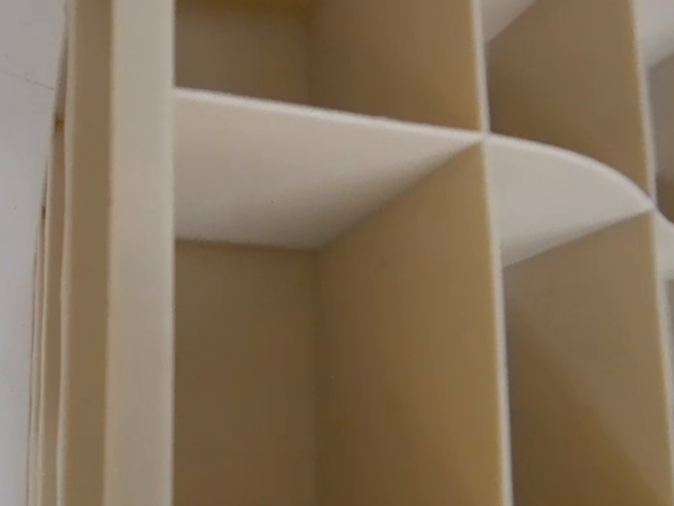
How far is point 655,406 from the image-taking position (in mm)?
169

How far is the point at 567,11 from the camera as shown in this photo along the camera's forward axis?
20.1 cm

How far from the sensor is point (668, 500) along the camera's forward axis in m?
0.163

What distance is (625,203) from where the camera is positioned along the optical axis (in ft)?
0.572

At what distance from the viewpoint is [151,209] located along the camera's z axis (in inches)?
3.13

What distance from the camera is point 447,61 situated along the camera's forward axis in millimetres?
155

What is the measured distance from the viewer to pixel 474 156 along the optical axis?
146 millimetres

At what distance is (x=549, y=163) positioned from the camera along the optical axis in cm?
15.4
